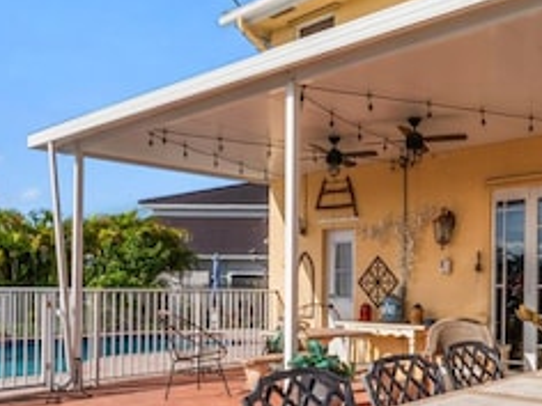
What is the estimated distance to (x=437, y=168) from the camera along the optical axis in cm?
715

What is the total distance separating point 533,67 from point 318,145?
11.3 feet

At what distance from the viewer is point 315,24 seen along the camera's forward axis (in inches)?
341

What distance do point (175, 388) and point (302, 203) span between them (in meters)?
3.33

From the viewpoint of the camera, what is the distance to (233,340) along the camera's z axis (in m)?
8.38

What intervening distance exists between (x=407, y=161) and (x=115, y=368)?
439 cm

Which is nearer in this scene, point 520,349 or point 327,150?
point 520,349

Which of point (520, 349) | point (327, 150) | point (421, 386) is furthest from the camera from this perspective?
point (327, 150)

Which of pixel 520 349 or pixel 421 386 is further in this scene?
pixel 520 349

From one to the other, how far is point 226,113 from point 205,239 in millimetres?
17645

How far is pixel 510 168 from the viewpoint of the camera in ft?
20.8

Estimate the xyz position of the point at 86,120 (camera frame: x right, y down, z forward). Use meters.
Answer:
(-1.70, -0.76, 6.42)

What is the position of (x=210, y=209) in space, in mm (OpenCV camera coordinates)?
(-1985, 383, 22830)

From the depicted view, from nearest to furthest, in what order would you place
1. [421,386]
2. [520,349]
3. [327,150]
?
1. [421,386]
2. [520,349]
3. [327,150]

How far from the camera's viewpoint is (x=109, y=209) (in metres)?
17.9

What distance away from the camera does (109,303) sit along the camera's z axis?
25.2ft

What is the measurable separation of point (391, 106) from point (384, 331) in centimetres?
266

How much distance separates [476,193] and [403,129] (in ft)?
4.52

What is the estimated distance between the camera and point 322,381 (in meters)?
2.40

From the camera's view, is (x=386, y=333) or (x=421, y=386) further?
(x=386, y=333)

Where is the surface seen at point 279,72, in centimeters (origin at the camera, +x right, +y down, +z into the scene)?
(12, -94, 455)

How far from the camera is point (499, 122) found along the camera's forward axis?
231 inches

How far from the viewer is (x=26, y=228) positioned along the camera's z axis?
15.4 meters
